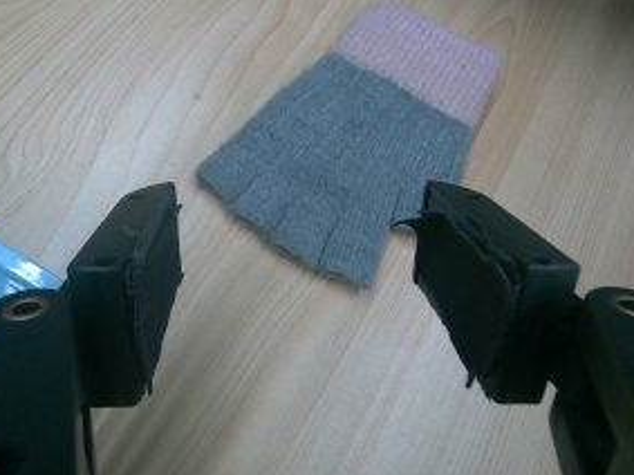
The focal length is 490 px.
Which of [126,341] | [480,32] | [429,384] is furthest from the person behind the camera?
[480,32]

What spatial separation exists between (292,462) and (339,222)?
0.103m

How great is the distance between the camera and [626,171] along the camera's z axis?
0.928ft

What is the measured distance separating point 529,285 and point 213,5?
0.809 feet

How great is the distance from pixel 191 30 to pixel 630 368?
25.1 centimetres

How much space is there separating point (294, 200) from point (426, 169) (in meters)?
0.071

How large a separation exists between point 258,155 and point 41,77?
0.372 feet

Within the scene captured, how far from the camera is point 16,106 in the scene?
0.702 feet

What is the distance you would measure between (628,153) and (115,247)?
0.298 m

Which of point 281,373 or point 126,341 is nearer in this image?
point 126,341

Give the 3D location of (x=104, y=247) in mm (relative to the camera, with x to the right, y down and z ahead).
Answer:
(-36, 2, 78)

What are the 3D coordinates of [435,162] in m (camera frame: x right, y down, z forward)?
(0.059, -0.038, 0.252)

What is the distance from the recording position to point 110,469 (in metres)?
0.170

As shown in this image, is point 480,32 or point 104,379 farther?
point 480,32

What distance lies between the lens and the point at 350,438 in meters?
0.195

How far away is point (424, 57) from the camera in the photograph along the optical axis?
0.281 m

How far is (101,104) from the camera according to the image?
0.736 feet

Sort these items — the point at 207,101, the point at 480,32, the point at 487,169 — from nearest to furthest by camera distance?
the point at 207,101, the point at 487,169, the point at 480,32

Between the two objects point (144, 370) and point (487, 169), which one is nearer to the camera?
point (144, 370)

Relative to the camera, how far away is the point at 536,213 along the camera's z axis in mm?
257

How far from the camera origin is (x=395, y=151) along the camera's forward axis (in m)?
0.249

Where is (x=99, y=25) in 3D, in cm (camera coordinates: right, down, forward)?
(-11.4, -11.1, 24.1)

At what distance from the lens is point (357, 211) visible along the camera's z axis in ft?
0.757
